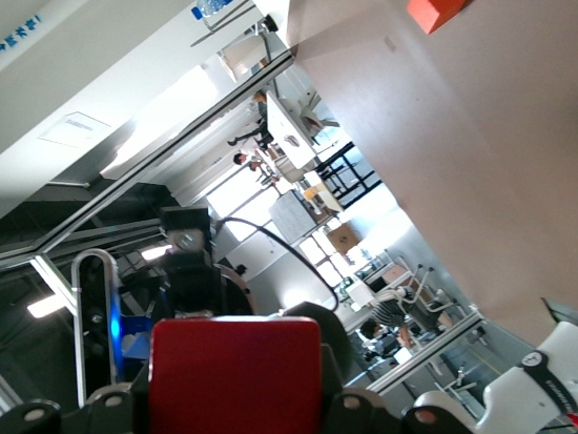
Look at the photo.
Of point (524, 281) and point (263, 78), the more remote from the camera is point (263, 78).
Point (441, 214) is at a depth of 116.7cm.
The camera sees point (229, 97) at a depth of 152.9cm.
The z-distance from the camera to point (272, 27) is 145.0cm.
